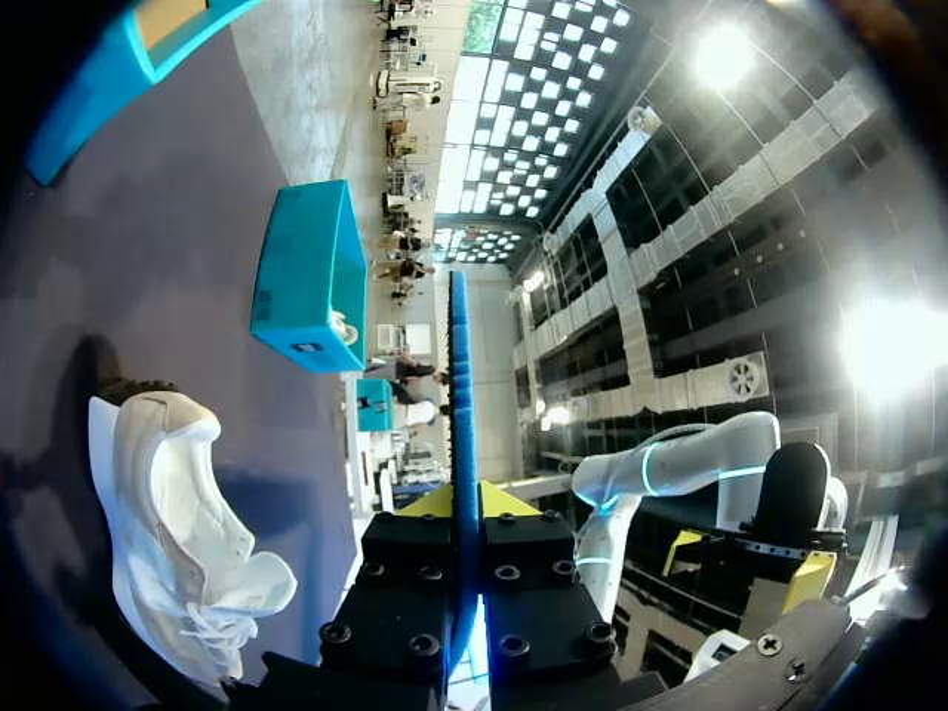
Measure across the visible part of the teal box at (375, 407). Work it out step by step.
Actual size ≈ 27.0 cm
Opposite edges: (375, 379), (375, 430)
Size in the image = 430 − 379 = 51 px
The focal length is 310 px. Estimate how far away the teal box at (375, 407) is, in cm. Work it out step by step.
Depth = focal length × actual size ÷ size in the image = 310 × 27.0 ÷ 51 = 164.1 cm
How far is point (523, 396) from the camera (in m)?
7.537
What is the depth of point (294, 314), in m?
0.417
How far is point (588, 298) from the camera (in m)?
5.756
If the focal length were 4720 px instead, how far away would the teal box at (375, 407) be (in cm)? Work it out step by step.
Depth = focal length × actual size ÷ size in the image = 4720 × 27.0 ÷ 51 = 2498.8 cm
